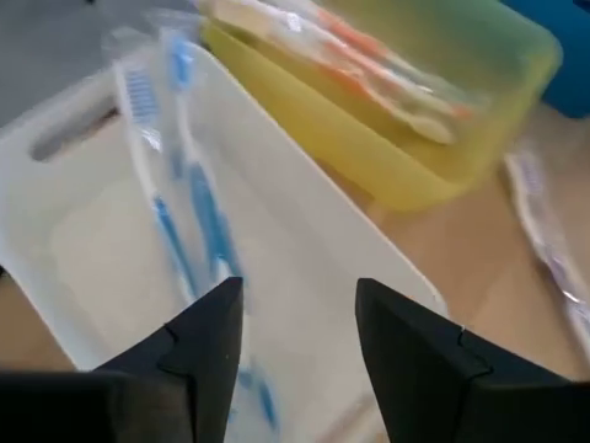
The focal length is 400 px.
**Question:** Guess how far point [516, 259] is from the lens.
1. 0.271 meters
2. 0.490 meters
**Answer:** 1

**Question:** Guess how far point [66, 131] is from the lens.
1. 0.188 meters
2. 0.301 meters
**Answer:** 1

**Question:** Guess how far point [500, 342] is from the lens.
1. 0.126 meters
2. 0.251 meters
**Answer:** 2

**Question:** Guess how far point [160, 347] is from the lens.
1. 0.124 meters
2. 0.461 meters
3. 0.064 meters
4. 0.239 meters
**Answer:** 3

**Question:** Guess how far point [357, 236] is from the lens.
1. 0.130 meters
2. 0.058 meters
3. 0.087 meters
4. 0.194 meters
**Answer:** 4

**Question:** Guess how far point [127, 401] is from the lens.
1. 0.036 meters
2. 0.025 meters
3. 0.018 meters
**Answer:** 1

